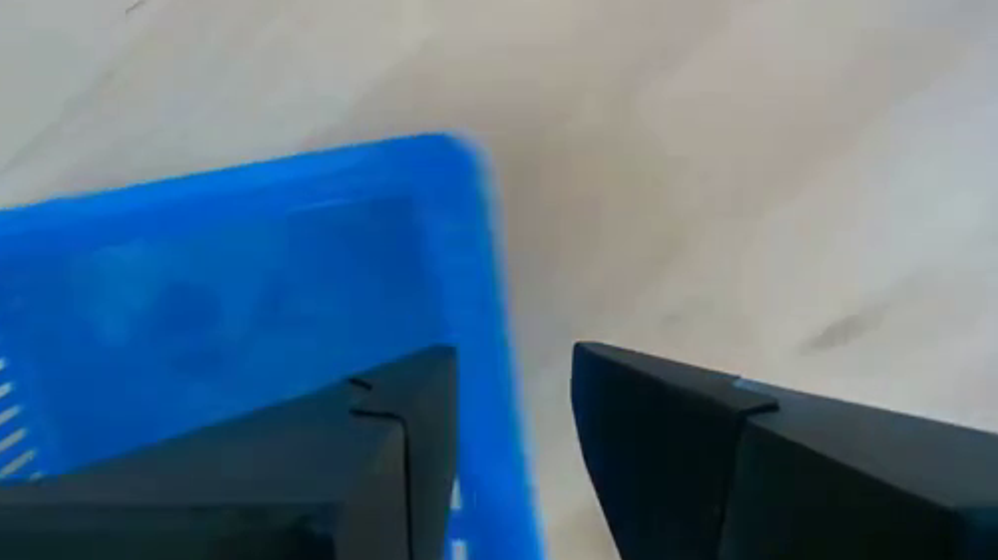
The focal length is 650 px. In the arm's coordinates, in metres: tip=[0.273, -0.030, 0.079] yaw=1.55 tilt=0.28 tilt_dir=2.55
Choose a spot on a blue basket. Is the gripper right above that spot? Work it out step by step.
Blue basket: at (38, 335)
Where the gripper would land: (442, 301)
Error right in the image ≈ -0.115 m
Error up in the image ≈ -0.009 m
Image right, in the arm's axes = (cos(yaw), sin(yaw)) = (cos(1.55), sin(1.55)) = (0.021, 1.000)
Image up, in the arm's axes = (-sin(yaw), cos(yaw)) = (-1.000, 0.021)
Move = error right × image right + error up × image up = -0.115 × (0.021, 1.000) + (-0.009) × (-1.000, 0.021) = (0.007, -0.115) m
Goal = tip + move = (0.273, -0.030) + (0.007, -0.115) = (0.280, -0.145) m
Length of the move = √(0.007² + (-0.115)²) = 0.115 m
Lined up (within 0.02 m)? 0.115 ≥ 0.02, so no
